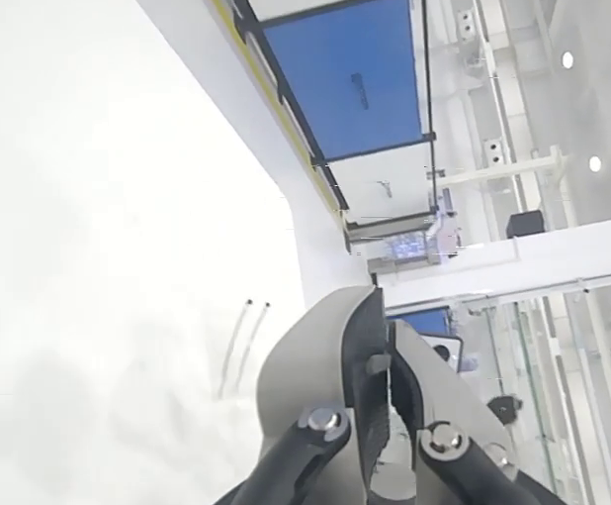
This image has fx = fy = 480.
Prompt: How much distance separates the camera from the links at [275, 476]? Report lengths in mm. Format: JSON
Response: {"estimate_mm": 77}

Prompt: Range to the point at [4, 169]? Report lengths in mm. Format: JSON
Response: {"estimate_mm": 281}

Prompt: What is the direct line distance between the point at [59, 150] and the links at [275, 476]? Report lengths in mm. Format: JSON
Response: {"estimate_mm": 306}

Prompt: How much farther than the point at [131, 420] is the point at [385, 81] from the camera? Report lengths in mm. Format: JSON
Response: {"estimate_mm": 2520}

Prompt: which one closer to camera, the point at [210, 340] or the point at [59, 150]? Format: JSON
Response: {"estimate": "point at [59, 150]"}

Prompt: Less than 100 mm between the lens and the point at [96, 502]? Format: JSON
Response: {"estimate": false}

